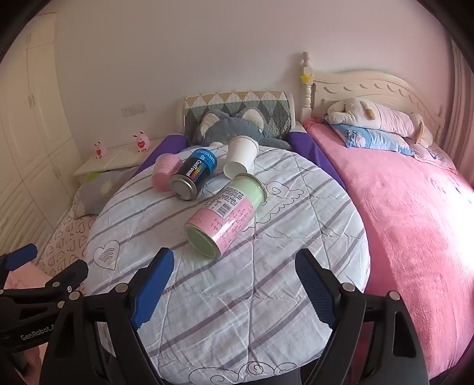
<question>The pink cup @ (163, 175) would fall on which page of a book spread, left or right, if the image is printed as-is?</question>
<answer>Left.</answer>
<question>Using pixel coordinates with the origin at the top-left corner, does the white paper cup @ (241, 156) have a smaller x value than the pink cup @ (163, 175)?</question>
<answer>No.</answer>
